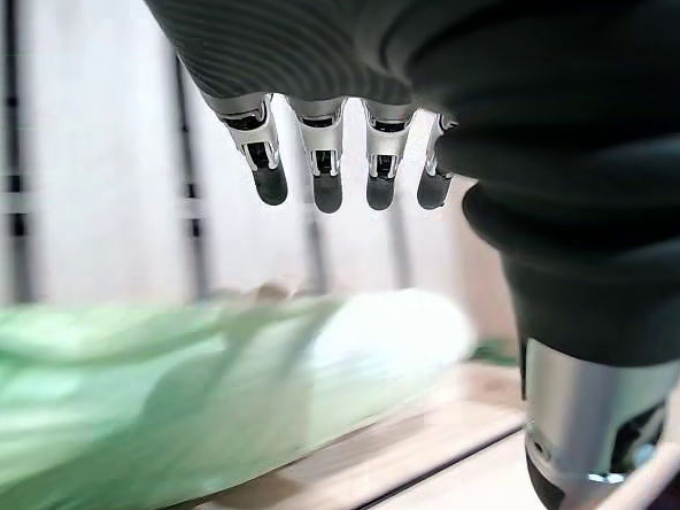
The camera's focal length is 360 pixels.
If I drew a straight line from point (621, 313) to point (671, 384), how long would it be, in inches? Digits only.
1.2

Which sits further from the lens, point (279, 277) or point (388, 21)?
point (279, 277)

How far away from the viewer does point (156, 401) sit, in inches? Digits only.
6.9

